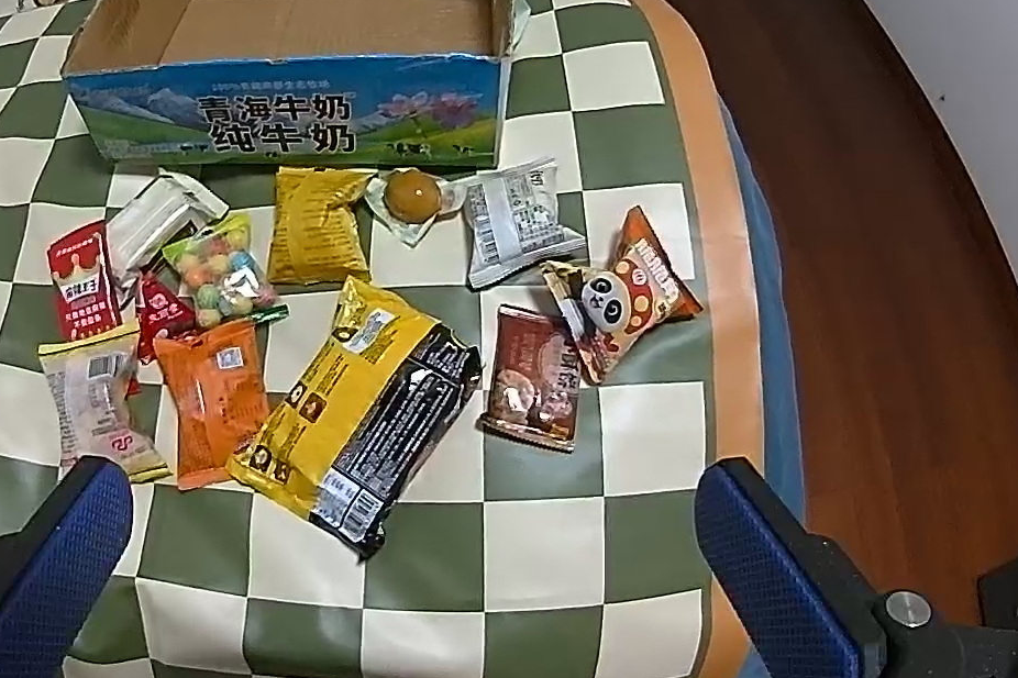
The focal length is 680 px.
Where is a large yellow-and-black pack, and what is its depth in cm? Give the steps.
Location: (357, 413)
Edges: (296, 515), (422, 311)
Size in the image = √((422 - 296)² + (515 - 311)²) = 240 px
Real size ≈ 17.6 cm
Distance = focal length × real size / size in the image = 680 × 17.6 / 240 = 49.9 cm
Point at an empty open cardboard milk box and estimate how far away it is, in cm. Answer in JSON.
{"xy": [287, 122], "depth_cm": 51.6}
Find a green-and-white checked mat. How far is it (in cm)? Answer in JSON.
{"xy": [529, 577], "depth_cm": 43.3}
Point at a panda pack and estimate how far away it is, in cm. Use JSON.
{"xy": [627, 308], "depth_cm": 49.6}
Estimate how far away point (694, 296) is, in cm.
50.4
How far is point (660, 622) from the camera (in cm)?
40.9
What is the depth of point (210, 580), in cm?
42.9
